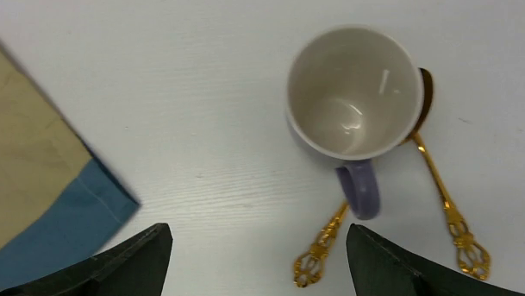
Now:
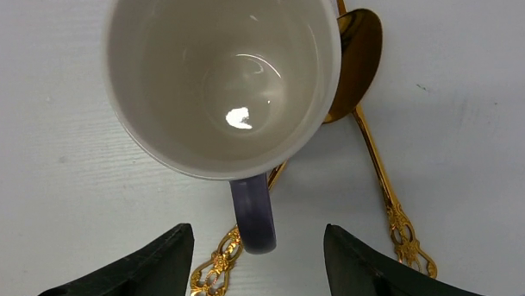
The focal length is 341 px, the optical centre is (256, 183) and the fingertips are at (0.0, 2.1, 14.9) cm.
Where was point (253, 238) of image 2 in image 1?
[365, 207]
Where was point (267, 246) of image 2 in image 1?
[375, 214]
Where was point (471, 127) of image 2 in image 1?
[503, 147]
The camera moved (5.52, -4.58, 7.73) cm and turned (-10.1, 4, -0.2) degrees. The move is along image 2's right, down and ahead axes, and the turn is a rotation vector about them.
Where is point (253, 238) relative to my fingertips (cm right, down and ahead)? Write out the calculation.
Match in image 1: (365, 207)
Lens distortion: small
With the camera's turn undone = (365, 207) rotated by (10.1, -4, 0.2) degrees = (340, 147)
Shift in y = 147 − 238 = -91 px
Pixels from centre = 147 − 183 = -36 px
Depth = (focal length × move down − pixels from centre × move ahead) ÷ shift = (341 × (-4.58) − (-36) × 7.73) ÷ (-91) = (-1561.78 − (-278.28)) ÷ (-91) = -1283.5 ÷ (-91) = 14.1 cm
Right of the camera = (x − centre x) × depth ÷ focal length = (253 − 256) × 14.1 ÷ 341 = -0.1 cm
Down from the camera = (y − centre y) × depth ÷ focal length = (238 − 183) × 14.1 ÷ 341 = 2.3 cm
Offset = (right, down, depth) − fingertips = (-0.1, 2.3, 14.1) − (0.0, 2.1, 14.9) = (-0.1, 0.2, -0.8) cm
Is that point where the fingertips would close? yes
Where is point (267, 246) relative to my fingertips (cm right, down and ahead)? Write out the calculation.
Match in image 1: (375, 214)
Lens distortion: small
With the camera's turn undone = (375, 214) rotated by (10.1, -4, 0.2) degrees = (349, 154)
Shift in y = 154 − 246 = -92 px
Pixels from centre = 154 − 183 = -29 px
Depth = (focal length × move down − pixels from centre × move ahead) ÷ shift = (341 × (-4.58) − (-29) × 7.73) ÷ (-92) = (-1561.78 − (-224.17)) ÷ (-92) = -1337.61 ÷ (-92) = 14.5 cm
Right of the camera = (x − centre x) × depth ÷ focal length = (267 − 256) × 14.5 ÷ 341 = 0.5 cm
Down from the camera = (y − centre y) × depth ÷ focal length = (246 − 183) × 14.5 ÷ 341 = 2.7 cm
Offset = (right, down, depth) − fingertips = (0.5, 2.7, 14.5) − (0.0, 2.1, 14.9) = (0.5, 0.6, -0.4) cm
Is that point where the fingertips would close? yes
